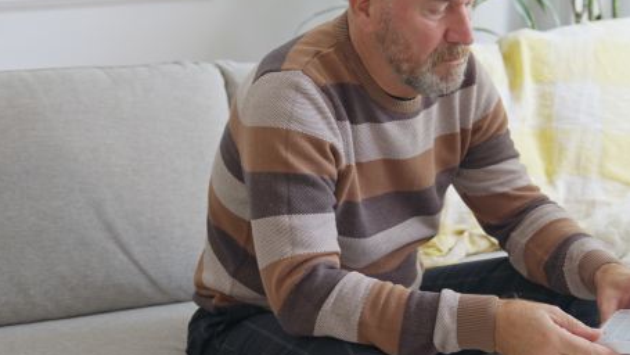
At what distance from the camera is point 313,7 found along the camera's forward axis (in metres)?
3.03

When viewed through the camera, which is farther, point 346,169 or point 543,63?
point 543,63

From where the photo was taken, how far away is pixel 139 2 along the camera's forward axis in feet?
9.12

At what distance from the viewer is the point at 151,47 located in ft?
9.26

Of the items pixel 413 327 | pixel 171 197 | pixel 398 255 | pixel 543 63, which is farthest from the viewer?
pixel 543 63

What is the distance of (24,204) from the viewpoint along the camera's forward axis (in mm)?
2055

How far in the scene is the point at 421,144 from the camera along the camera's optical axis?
5.86 feet

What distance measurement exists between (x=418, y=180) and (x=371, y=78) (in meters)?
0.18

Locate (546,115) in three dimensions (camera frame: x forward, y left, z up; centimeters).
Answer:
(257, -52, 14)

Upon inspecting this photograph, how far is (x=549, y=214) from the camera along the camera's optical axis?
1861 millimetres

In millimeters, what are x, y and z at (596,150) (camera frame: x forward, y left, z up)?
(2574, -630, 61)

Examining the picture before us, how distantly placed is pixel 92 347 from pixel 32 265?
232mm

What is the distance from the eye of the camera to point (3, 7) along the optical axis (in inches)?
104

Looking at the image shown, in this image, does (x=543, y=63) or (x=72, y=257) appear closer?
(x=72, y=257)

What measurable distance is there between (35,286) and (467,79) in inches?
33.1

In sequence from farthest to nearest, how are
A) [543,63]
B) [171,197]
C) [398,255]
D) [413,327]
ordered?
[543,63] > [171,197] > [398,255] > [413,327]

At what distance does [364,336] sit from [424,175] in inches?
13.0

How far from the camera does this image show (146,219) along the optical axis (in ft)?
7.01

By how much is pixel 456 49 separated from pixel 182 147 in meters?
0.71

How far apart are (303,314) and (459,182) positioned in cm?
49

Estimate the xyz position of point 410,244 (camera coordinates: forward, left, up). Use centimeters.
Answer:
(183, -15, -11)

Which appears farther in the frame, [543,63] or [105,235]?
[543,63]

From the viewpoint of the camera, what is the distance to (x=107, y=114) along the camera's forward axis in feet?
7.12
